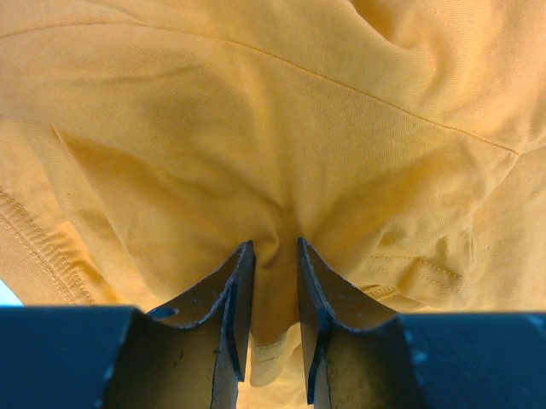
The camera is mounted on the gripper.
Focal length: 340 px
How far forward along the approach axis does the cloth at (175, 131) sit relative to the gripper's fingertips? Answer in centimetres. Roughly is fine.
2 centimetres.
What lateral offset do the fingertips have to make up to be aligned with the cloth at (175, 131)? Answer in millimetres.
Left: 36 millimetres.
